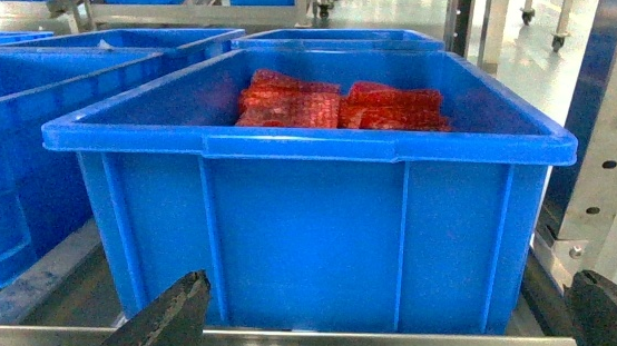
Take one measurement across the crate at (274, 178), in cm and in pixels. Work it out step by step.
True size ≈ 30.9 cm
Edge pixels: (84, 175), (546, 184)
Size in pixels = √((546 − 84)² + (184 − 175)²) = 462 px
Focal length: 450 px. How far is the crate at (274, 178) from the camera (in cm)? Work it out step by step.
Distance = focal length × true size ÷ size in pixels = 450 × 30.9 ÷ 462 = 30.1 cm
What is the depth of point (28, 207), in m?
0.412
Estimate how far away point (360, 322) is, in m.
0.344
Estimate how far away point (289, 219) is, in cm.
30.5
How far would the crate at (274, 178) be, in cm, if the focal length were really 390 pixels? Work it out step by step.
Distance = focal length × true size ÷ size in pixels = 390 × 30.9 ÷ 462 = 26.1 cm
